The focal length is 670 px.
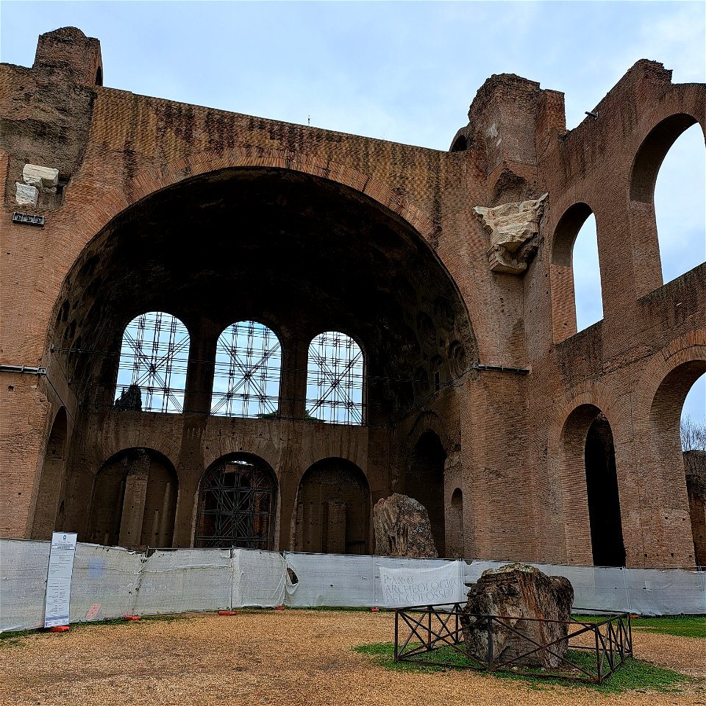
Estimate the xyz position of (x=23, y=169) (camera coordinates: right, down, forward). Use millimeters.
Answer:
(-7328, -4086, 14977)

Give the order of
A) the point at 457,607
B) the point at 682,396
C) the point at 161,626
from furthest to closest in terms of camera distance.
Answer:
the point at 682,396 > the point at 161,626 > the point at 457,607

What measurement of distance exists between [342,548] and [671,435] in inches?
452

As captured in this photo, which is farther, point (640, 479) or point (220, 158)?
point (220, 158)

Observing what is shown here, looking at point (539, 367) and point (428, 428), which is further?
point (428, 428)

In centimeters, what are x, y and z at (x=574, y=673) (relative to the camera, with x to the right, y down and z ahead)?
(211, 304, 639)

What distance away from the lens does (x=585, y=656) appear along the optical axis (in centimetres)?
731

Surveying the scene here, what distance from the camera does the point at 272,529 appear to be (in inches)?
819

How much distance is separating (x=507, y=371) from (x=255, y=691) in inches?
479

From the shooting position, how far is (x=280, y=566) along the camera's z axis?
12.2m

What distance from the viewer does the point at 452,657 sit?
7012 millimetres

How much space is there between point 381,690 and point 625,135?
12644mm

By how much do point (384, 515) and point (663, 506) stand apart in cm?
659

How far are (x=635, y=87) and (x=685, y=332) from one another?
5.67 m

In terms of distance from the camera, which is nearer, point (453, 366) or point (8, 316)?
point (8, 316)

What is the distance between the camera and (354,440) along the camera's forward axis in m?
21.8

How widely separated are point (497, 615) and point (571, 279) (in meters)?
11.1

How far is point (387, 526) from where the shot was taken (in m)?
16.2

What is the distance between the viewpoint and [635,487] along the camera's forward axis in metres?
12.7

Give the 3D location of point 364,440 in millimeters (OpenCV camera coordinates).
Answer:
(371, 2860, 21891)

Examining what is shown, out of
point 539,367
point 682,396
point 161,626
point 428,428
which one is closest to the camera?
point 161,626

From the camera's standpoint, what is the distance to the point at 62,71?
16.1 m

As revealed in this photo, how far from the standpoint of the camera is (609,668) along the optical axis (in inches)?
264
